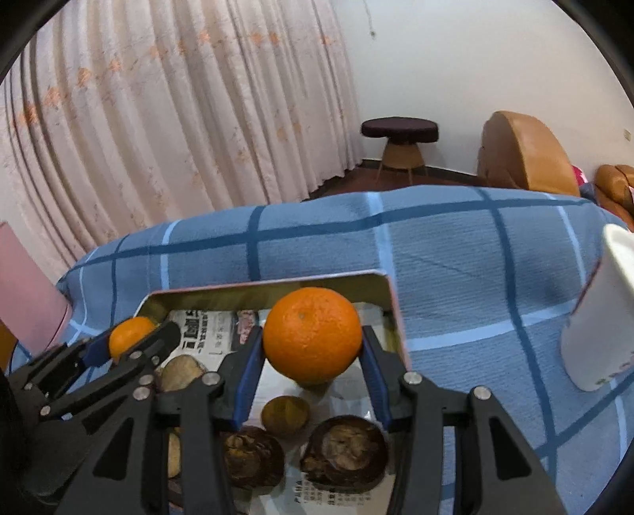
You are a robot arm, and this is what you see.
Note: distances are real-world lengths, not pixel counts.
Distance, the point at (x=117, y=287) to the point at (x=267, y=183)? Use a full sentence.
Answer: In the real scene, the point at (x=117, y=287) and the point at (x=267, y=183) are separated by 127.0 cm, point to point.
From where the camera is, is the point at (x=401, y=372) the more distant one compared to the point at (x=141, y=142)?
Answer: No
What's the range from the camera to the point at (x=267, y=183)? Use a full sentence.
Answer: The point at (x=267, y=183) lies at roughly 138.1 cm from the camera.
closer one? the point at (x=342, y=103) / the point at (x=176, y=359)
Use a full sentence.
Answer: For the point at (x=342, y=103) versus the point at (x=176, y=359), closer to the camera is the point at (x=176, y=359).
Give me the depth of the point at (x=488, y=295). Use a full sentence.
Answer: The camera is separated from the point at (x=488, y=295) by 15.1 cm.
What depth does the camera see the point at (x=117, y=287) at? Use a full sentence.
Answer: The distance between the camera and the point at (x=117, y=287) comes out to 23.5 cm.
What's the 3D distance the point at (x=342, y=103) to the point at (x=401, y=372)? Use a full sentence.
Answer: A string stretched from the point at (x=342, y=103) to the point at (x=401, y=372) would measure 224.4 cm.
